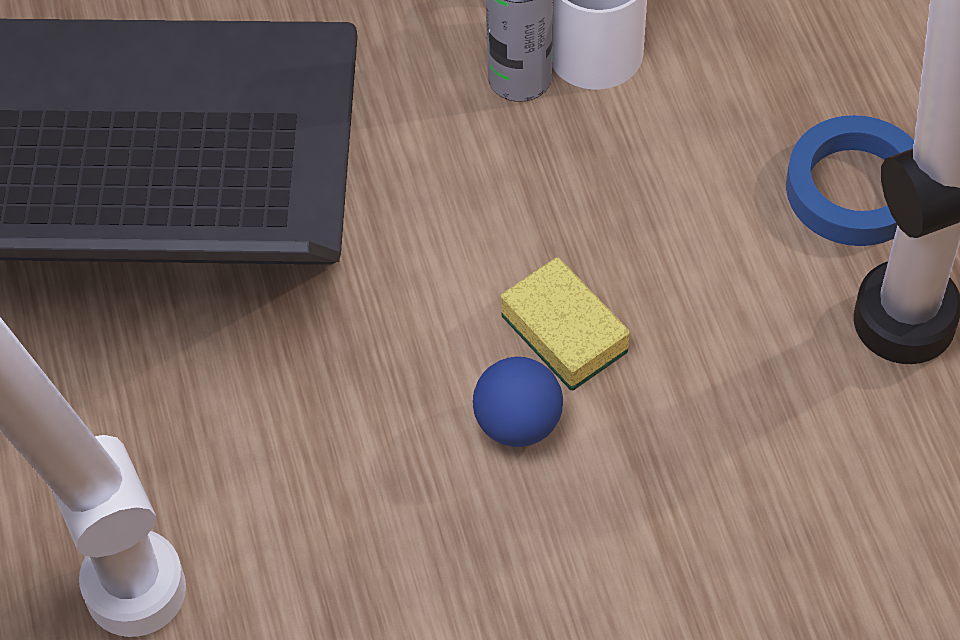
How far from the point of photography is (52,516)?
1.59m

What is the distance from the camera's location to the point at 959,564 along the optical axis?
1558 millimetres

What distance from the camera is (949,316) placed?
1.63 m

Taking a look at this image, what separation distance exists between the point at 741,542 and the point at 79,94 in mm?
659

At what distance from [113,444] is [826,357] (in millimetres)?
554

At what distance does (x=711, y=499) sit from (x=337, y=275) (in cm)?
34.5

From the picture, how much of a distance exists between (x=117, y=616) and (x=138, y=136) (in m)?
0.43

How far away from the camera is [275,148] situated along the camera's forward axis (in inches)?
68.89

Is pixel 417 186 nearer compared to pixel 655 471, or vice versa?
pixel 655 471

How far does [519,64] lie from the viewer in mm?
1738

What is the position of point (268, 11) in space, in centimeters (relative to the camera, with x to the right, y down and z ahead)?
(-17.9, -26.2, 184.1)

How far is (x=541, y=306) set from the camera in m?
1.64

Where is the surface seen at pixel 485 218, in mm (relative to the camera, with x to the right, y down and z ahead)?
(4, -81, 1724)

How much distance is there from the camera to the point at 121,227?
5.620 ft

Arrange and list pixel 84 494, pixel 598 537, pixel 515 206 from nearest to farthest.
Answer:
pixel 84 494, pixel 598 537, pixel 515 206

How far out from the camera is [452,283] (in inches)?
66.65

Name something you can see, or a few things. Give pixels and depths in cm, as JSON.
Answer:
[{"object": "ball", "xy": [517, 401], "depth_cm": 156.4}]

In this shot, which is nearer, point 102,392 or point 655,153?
point 102,392
